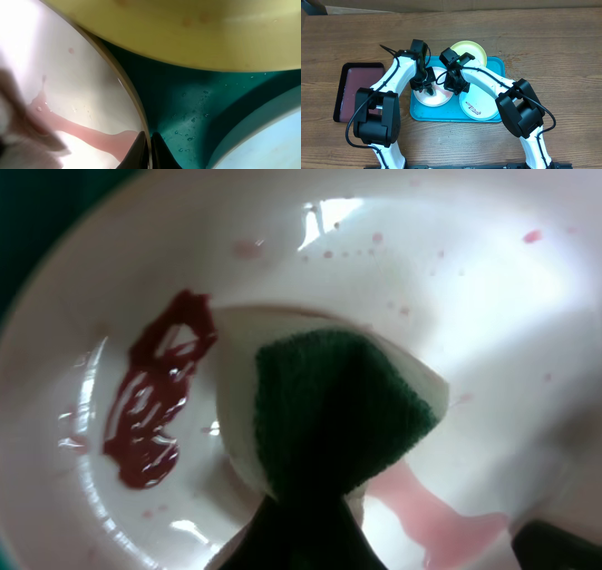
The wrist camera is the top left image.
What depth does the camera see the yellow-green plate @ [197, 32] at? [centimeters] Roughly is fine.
7 centimeters.
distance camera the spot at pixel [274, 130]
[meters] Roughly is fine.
0.09 meters.
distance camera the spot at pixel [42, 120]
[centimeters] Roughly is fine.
11 centimeters.
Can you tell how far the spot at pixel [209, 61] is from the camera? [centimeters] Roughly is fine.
7 centimeters.
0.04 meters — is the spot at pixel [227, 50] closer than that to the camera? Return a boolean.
False
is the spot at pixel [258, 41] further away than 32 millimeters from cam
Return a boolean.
True
